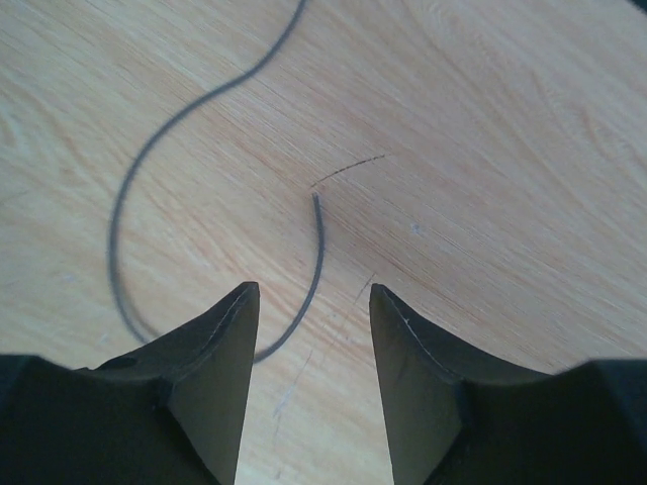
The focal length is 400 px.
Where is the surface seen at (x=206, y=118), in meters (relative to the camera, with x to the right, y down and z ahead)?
(-0.059, -0.063, 0.196)

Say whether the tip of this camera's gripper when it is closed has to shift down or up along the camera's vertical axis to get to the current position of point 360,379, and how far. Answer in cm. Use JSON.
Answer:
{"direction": "down", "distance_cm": 5.1}

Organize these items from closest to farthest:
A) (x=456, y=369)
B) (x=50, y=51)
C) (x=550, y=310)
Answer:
1. (x=456, y=369)
2. (x=50, y=51)
3. (x=550, y=310)

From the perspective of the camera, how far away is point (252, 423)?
0.198m

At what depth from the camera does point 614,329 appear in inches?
8.62

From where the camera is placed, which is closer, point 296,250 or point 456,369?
point 456,369

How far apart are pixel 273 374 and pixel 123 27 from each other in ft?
0.610

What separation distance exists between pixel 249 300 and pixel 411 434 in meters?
0.062

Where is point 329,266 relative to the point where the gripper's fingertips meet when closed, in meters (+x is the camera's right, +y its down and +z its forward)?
(0.007, -0.007, 0.053)

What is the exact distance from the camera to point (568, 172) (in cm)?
21.5

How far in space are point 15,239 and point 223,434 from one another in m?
0.161

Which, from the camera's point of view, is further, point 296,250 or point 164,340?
point 296,250

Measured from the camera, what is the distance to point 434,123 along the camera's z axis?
0.208 m

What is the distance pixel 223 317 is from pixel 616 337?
22.3 cm

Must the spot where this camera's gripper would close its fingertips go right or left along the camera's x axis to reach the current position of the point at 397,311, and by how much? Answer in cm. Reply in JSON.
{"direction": "right", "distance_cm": 2.6}

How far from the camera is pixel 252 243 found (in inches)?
7.81

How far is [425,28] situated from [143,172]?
162 millimetres

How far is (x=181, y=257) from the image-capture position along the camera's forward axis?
0.195 meters

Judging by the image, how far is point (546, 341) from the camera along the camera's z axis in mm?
215

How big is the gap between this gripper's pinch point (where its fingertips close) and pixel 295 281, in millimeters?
53

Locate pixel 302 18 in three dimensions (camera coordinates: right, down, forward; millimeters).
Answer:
(-12, -115, 200)

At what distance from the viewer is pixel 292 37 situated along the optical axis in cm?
20.0

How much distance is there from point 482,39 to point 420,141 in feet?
0.215

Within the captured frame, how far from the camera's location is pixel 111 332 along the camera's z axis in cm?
19.1

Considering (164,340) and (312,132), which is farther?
(312,132)

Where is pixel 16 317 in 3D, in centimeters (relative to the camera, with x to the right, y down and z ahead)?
(-14.7, 3.5, 18.6)

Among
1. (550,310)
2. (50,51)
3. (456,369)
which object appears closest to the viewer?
(456,369)
